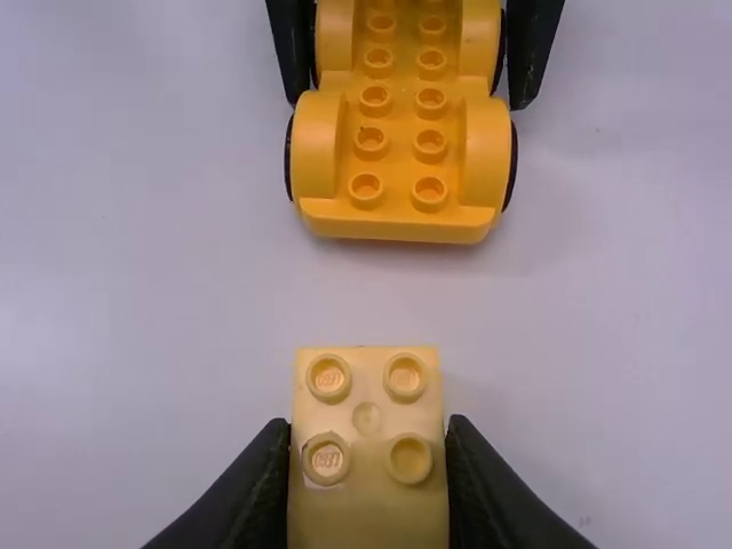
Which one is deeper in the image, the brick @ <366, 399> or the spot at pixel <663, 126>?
spot at pixel <663, 126>
